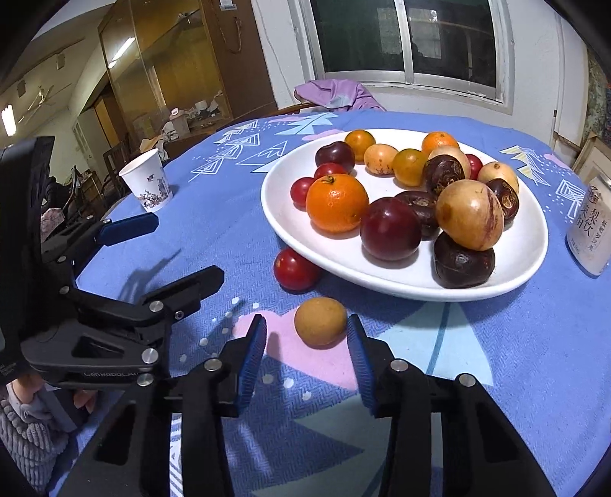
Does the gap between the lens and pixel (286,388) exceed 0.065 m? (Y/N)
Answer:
Y
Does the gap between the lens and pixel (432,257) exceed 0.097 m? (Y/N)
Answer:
Y
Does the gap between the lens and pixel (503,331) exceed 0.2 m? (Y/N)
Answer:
N
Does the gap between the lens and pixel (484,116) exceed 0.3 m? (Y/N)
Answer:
Y
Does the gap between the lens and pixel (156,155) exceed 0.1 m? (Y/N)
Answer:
Y
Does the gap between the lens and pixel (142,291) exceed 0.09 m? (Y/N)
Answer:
Y
